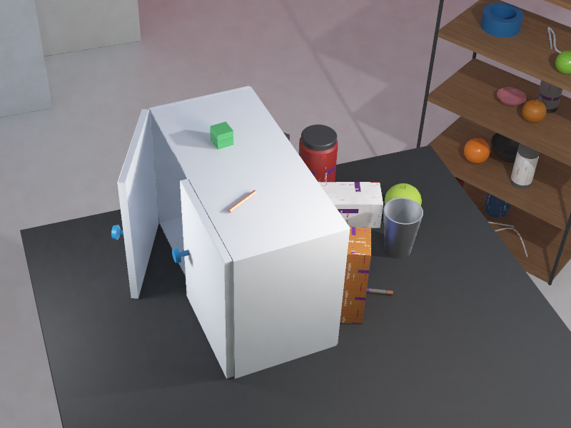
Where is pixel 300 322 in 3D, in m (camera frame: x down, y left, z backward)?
(0.190, -0.026, -1.642)

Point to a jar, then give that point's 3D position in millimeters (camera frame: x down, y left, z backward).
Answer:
(320, 151), at (-132, -73, -1963)

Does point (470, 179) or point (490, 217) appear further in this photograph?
point (490, 217)

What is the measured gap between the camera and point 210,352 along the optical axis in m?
1.713

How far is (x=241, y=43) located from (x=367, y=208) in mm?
2131

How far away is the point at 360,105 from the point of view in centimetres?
361.2

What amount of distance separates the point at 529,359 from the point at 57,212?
1.859m

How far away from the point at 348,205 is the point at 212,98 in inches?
14.35

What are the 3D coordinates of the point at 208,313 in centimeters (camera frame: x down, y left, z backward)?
(17.8, 13.7, -166.7)

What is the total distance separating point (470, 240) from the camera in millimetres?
1955

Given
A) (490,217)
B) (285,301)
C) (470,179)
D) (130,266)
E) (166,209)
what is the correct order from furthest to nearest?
(490,217), (470,179), (166,209), (130,266), (285,301)

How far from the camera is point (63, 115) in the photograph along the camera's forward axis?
350.3 cm

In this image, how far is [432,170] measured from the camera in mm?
2124

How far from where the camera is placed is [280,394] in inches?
64.87

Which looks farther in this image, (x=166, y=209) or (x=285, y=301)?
(x=166, y=209)

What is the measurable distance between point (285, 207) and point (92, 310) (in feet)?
1.532

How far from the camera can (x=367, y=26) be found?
4.048m

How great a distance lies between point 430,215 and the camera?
2.010m
